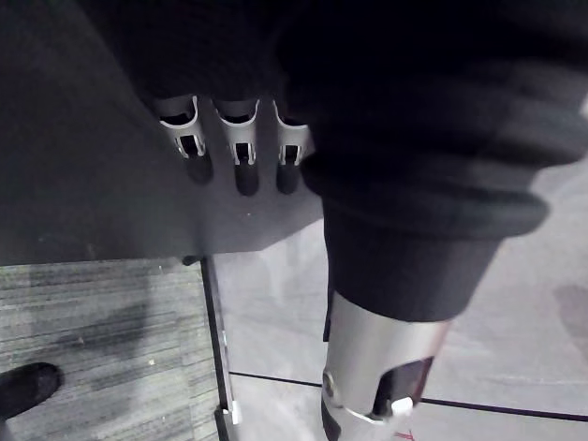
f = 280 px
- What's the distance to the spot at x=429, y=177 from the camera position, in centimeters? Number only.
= 4.6
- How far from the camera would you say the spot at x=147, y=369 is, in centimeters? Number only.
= 61.1
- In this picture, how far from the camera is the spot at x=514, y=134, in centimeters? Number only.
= 4.1
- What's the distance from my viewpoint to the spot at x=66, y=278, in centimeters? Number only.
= 56.4
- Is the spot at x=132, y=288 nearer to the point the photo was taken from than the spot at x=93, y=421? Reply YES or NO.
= NO.
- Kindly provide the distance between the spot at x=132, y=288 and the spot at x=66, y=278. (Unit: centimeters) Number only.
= 12.0
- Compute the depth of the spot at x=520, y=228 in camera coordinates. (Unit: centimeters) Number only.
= 5.1
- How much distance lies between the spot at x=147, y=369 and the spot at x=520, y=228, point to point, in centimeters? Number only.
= 73.9
